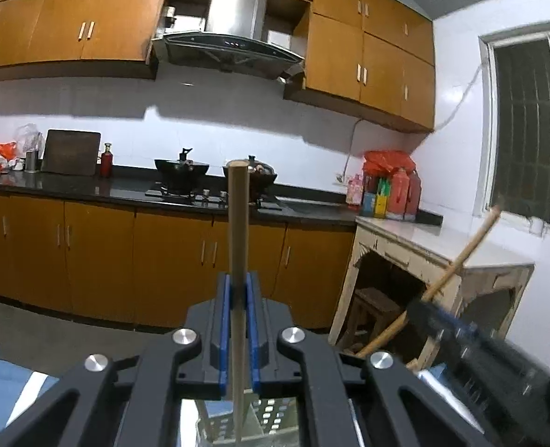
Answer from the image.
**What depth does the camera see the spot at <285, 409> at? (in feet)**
1.0 feet from the camera.

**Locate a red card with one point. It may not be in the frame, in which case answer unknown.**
unknown

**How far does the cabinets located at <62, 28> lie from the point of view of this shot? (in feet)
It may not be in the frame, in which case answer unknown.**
That's 3.3 feet.

